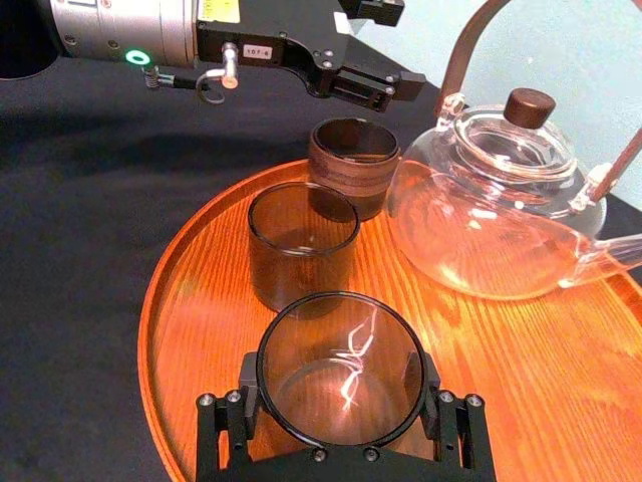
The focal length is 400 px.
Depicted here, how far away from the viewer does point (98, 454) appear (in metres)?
0.188

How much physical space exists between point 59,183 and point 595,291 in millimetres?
438

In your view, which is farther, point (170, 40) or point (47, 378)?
point (170, 40)

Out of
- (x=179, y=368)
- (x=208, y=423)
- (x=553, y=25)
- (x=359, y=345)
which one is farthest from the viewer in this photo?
(x=553, y=25)

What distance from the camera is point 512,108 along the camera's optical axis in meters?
0.236

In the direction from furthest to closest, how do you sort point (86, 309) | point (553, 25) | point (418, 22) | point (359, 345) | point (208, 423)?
point (418, 22) → point (553, 25) → point (86, 309) → point (359, 345) → point (208, 423)

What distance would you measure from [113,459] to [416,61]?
610 mm

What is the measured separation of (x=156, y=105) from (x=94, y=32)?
23.4cm

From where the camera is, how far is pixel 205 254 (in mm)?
282

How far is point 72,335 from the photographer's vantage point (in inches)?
9.15

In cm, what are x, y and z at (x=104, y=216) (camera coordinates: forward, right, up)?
(31.0, -17.2, 2.4)

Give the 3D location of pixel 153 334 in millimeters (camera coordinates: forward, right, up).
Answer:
(230, -99, -51)

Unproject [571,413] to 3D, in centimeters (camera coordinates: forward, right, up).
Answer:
(21.9, 13.9, -9.3)

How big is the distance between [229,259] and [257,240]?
0.072 metres

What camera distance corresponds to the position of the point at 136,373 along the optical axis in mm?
219

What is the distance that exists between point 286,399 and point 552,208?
186 mm

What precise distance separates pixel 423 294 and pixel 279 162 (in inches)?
7.77

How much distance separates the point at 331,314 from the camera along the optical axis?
0.620 ft

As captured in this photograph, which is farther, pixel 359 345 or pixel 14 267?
pixel 14 267

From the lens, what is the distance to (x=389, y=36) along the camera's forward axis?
0.632m

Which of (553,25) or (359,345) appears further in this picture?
(553,25)

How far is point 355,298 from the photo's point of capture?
18.6 centimetres

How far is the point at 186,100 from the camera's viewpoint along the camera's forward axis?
465 millimetres
